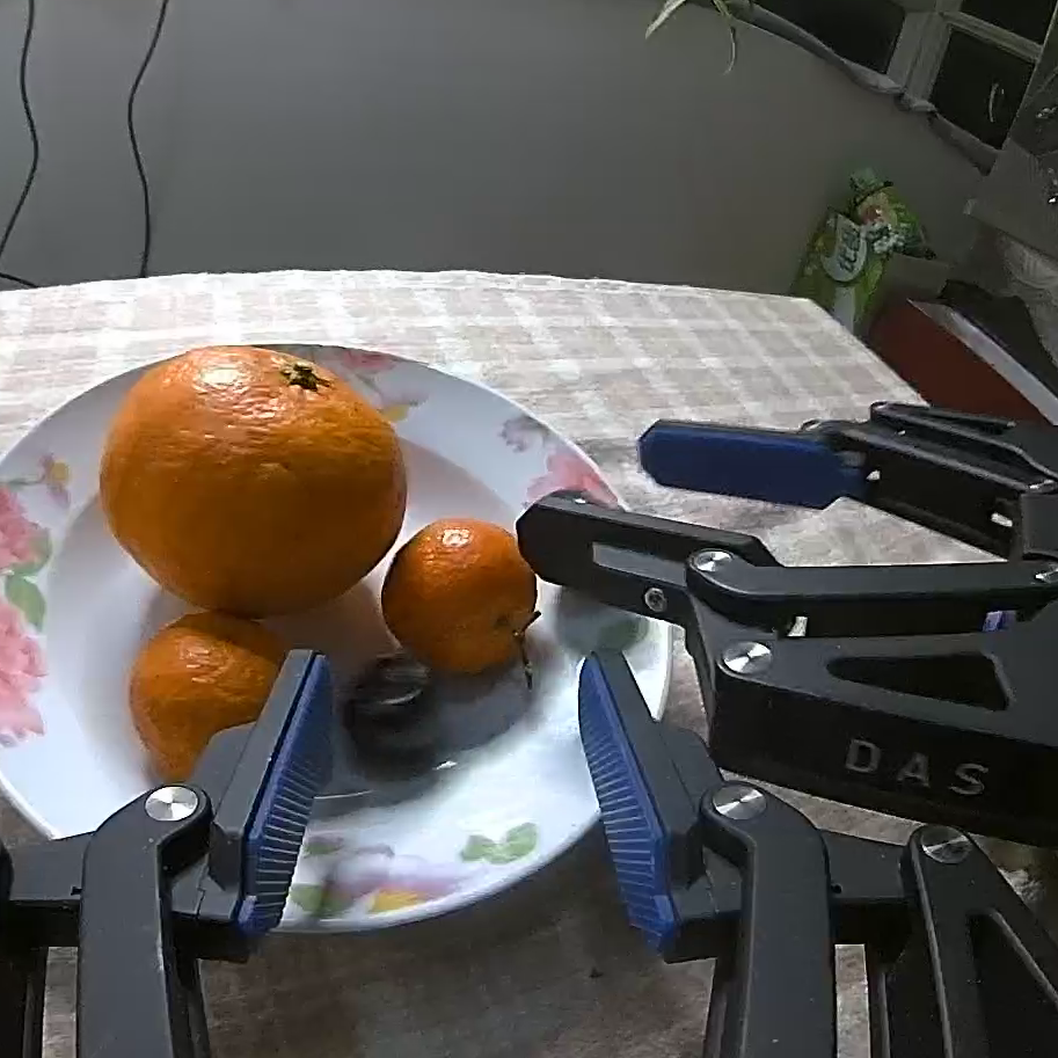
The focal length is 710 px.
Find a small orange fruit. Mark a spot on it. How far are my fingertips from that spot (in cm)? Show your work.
Where the fingertips would meet: at (454, 670), depth ≈ 13.1 cm
Small orange fruit: at (459, 600), depth ≈ 15.8 cm
Forward = object depth − fingertip depth = 15.8 − 13.1 = 2.7 cm
Right of the fingertips ≈ 0.1 cm
Down from the fingertips ≈ -0.9 cm
Distance = √(forward² + right² + down²) = √(2.7² + 0.1² + (-0.9)²) = 2.8 cm
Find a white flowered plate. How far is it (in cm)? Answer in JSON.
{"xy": [48, 615], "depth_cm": 14.8}
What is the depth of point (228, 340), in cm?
28.2
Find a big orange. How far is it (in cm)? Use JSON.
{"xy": [253, 484], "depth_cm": 13.5}
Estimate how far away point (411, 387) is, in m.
0.227
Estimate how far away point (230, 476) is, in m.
0.134
